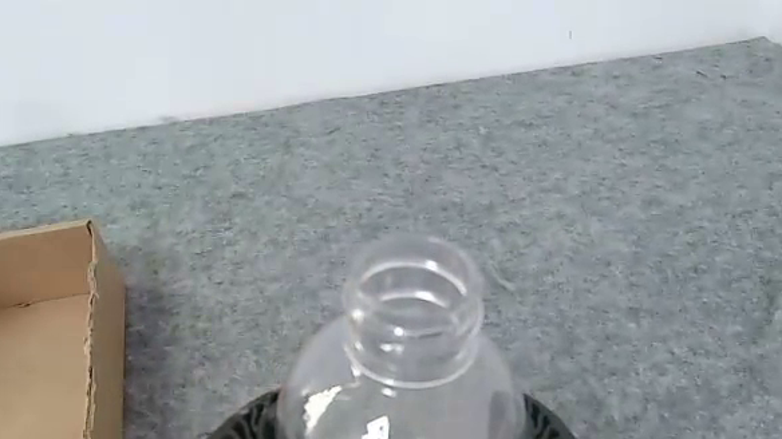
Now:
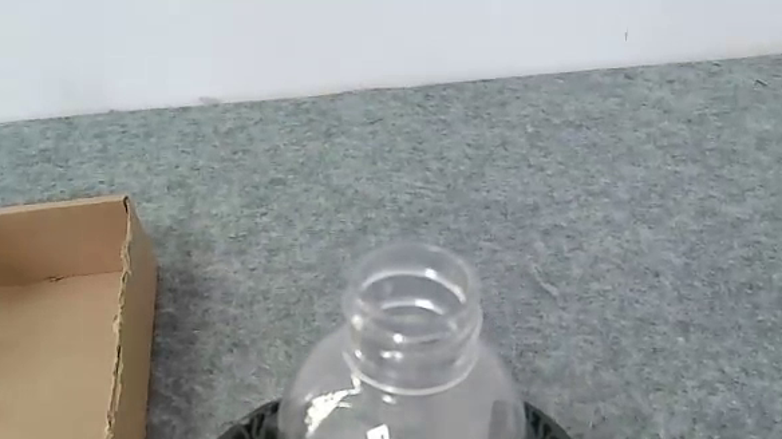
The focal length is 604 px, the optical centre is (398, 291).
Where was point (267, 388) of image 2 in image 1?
[239, 398]
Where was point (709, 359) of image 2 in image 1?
[658, 342]
